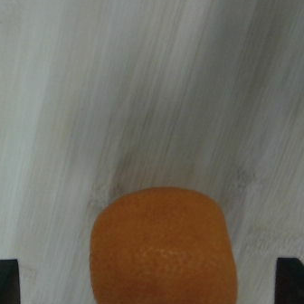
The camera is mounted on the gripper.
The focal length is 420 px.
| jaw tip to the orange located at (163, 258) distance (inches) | 0.9 |
